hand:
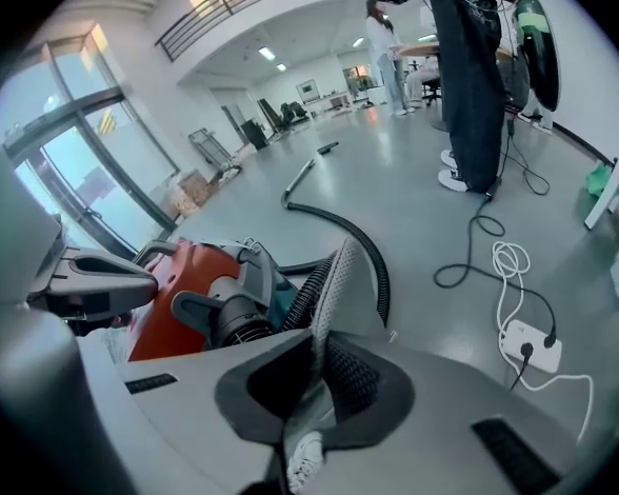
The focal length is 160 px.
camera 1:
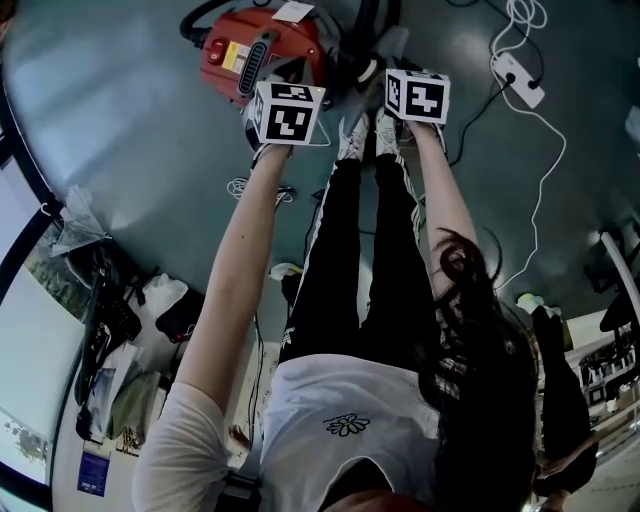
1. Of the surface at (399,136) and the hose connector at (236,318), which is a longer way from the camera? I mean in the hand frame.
the surface at (399,136)
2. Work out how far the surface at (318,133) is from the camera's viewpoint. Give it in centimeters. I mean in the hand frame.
222 centimetres
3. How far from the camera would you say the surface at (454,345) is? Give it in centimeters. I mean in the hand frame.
28 centimetres
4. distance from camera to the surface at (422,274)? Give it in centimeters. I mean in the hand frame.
44 centimetres
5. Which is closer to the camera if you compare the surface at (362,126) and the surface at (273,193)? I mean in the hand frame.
the surface at (273,193)
